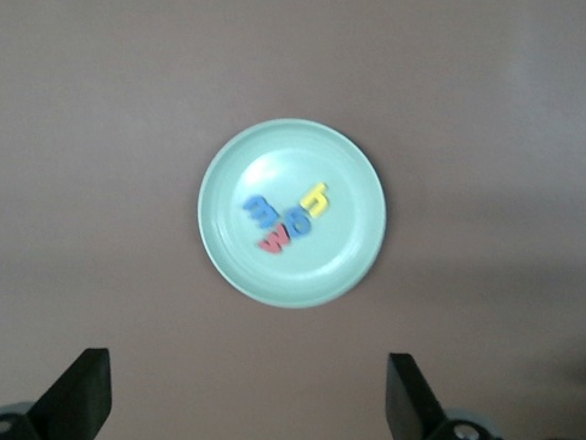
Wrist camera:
Tell me the distance from the viewpoint to the green plate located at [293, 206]. Reply in plain English.
=> That's 520 mm.
In order to align with the green plate, should the arm translate left or right? Reply in plain English.
=> Right, as far as I can tell.
In the image seen by the wrist camera, must the arm shift upward or downward to aim at the green plate? Reply in plain English.
=> Up, in the image.
